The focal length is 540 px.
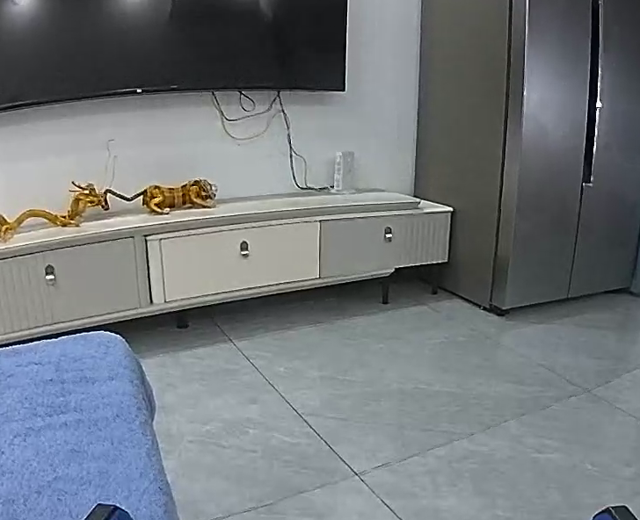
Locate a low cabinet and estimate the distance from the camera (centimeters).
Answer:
(204, 264), 174.8 centimeters

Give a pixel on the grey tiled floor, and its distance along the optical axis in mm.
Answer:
[459,412], 1321 mm

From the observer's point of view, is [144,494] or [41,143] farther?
[41,143]

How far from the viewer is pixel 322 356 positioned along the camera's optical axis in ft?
5.440

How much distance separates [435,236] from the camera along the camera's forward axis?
2.146 metres

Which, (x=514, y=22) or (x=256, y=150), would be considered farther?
(x=256, y=150)

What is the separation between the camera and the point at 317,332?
183.8cm

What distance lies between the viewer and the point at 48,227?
163.1 centimetres

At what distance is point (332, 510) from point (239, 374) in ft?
2.117

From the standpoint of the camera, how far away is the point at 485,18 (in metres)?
1.857

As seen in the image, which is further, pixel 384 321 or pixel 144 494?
pixel 384 321

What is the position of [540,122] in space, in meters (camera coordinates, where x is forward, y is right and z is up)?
(1.831, 0.787, 0.530)

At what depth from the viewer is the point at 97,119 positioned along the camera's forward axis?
5.657 feet

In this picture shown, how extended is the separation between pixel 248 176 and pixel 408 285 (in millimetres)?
856

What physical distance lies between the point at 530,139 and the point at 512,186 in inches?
7.51

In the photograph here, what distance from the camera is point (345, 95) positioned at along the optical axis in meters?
2.148

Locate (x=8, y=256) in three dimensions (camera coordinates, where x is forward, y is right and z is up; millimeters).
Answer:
(1430, -930, 47)

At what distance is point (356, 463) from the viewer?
1.114 metres

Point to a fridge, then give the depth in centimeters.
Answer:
(534, 96), 179.1 centimeters

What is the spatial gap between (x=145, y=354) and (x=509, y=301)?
1.332 metres
